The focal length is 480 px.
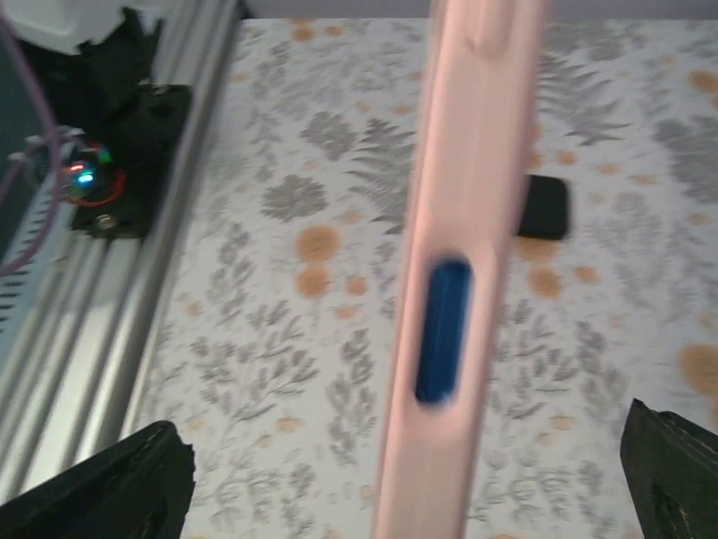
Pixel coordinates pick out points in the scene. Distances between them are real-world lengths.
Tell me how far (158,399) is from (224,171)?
9.05 inches

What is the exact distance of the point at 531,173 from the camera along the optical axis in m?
0.47

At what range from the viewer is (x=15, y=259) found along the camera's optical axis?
0.46 meters

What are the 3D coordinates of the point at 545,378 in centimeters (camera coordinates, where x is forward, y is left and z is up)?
(35.9, -14.5, -8.5)

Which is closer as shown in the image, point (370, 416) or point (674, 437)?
point (674, 437)

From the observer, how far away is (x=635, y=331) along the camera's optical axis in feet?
1.22

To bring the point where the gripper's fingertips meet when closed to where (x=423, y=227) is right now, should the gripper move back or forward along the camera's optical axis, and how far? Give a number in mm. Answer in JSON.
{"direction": "back", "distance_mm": 36}

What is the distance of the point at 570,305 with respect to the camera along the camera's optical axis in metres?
0.39

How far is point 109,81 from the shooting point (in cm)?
39.5

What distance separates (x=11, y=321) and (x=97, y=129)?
0.572 ft

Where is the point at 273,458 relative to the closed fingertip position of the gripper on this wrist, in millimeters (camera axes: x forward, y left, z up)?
(255, 72, -100)

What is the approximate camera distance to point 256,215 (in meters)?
0.47

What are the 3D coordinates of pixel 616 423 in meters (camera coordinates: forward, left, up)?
(0.336, -0.190, -0.114)

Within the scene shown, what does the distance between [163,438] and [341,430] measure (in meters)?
0.28

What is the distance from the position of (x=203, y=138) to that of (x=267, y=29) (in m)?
0.20

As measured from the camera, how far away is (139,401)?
381 mm

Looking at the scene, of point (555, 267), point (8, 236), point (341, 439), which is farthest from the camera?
point (8, 236)

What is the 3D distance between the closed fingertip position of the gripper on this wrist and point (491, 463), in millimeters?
272

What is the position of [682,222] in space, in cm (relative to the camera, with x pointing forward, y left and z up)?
(42.2, -30.4, 4.4)

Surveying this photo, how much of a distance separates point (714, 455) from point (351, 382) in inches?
12.46

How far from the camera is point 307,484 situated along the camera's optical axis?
0.34m

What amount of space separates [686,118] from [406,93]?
308mm

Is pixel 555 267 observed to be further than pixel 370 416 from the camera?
Yes

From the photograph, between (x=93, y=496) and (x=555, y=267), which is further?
(x=555, y=267)

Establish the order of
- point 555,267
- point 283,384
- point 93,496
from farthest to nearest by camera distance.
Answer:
point 555,267, point 283,384, point 93,496

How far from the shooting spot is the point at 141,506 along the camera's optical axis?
0.08 m

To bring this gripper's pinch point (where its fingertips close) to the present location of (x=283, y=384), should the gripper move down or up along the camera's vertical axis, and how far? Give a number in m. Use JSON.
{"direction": "down", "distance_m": 0.054}
